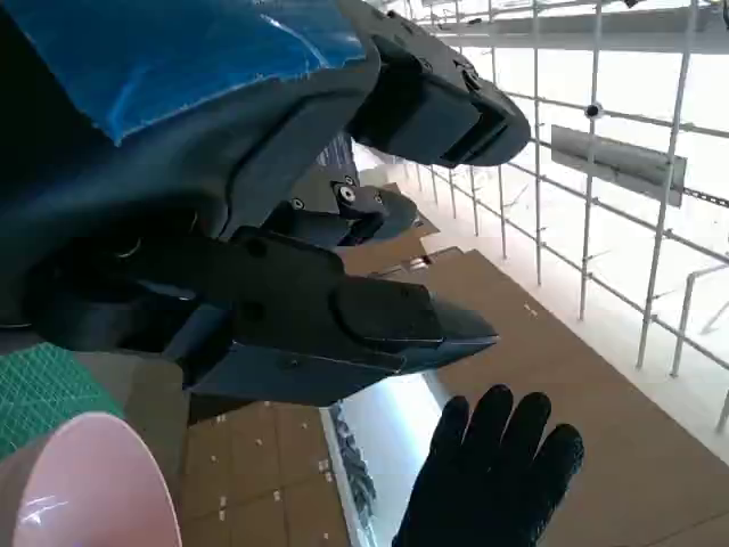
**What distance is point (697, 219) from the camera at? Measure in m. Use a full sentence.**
The distance between the lens and point (697, 219) is 2.40 m.

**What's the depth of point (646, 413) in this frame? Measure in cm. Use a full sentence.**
In camera coordinates, point (646, 413) has a depth of 218 cm.

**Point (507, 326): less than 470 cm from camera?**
Yes.

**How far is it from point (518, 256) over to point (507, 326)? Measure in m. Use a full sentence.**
The vector from point (518, 256) to point (507, 326) has a length of 1.21 m.

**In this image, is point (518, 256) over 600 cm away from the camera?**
No.

